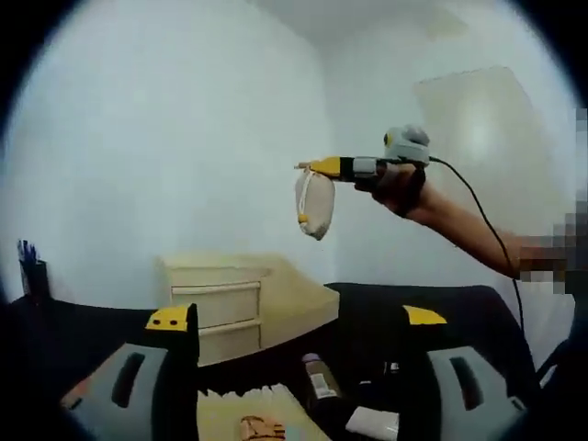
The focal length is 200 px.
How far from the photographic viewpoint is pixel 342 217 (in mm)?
886

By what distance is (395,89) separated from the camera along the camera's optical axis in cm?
70.9

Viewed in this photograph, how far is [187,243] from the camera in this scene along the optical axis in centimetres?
44.1

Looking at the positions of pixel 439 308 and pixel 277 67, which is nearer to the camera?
pixel 439 308

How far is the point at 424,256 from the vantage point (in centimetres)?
61.4

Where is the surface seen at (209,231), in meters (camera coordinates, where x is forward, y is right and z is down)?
(0.489, -0.240, 0.030)

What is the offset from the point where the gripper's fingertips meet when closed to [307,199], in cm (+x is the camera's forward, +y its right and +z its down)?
(13.6, 1.5, -7.8)

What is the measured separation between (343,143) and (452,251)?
706mm

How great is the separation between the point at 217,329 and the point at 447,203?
14.71 inches

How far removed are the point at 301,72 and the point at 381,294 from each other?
1159 millimetres

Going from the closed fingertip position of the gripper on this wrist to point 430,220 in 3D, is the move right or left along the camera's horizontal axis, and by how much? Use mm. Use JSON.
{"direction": "right", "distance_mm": 203}

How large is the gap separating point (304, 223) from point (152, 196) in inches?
15.58

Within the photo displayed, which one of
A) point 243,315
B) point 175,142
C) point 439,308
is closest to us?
point 243,315

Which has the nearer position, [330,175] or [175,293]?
[175,293]

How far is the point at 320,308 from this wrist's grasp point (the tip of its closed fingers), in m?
0.275

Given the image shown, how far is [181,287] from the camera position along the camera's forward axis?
18.8cm

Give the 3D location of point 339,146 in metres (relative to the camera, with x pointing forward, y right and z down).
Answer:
(0.925, 0.212, -0.374)

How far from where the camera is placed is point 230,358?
21.6 cm

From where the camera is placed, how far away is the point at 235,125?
0.574m

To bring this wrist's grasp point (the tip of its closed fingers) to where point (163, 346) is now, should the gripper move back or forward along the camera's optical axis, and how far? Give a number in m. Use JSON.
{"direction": "back", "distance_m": 0.070}

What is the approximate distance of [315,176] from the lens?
26.9 cm

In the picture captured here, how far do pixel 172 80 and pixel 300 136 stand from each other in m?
0.578

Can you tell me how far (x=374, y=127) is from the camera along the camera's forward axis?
0.795 m

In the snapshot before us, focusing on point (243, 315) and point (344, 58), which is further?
point (344, 58)

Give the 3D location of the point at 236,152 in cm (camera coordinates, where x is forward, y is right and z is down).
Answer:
(57.3, -19.5, -21.7)

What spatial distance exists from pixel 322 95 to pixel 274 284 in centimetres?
104.2

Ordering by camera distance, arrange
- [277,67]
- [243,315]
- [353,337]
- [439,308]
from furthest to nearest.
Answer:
[277,67] → [439,308] → [353,337] → [243,315]
